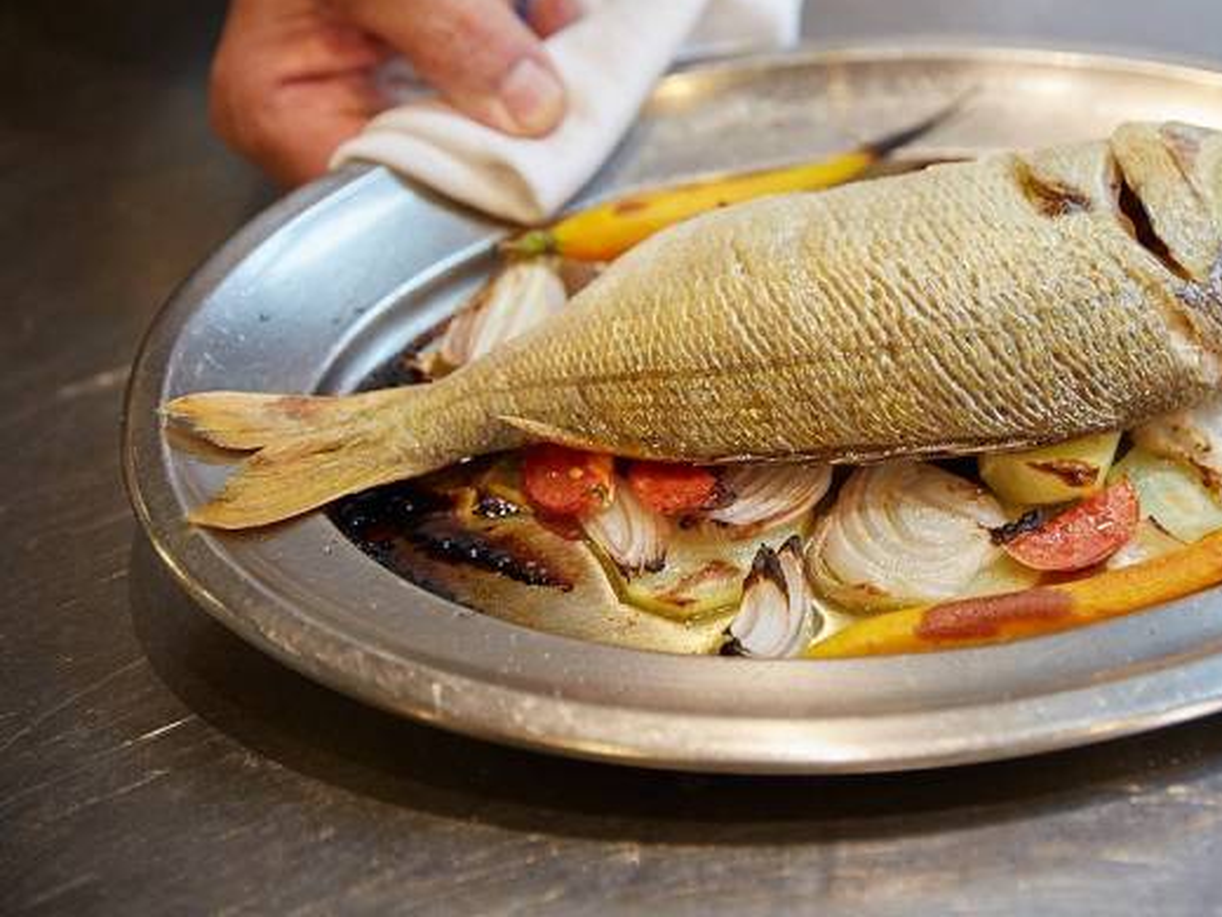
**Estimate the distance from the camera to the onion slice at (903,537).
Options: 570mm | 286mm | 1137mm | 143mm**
570mm

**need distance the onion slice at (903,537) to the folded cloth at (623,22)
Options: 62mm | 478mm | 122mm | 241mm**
241mm

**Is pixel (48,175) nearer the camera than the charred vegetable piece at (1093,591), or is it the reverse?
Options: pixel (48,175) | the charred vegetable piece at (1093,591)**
the charred vegetable piece at (1093,591)

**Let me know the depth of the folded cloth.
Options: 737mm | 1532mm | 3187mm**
737mm

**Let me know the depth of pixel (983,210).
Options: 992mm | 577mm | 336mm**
577mm

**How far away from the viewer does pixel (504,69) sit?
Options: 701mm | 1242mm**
701mm

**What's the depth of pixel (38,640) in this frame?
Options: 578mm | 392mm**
578mm

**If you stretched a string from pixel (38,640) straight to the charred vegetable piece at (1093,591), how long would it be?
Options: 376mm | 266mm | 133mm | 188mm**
266mm

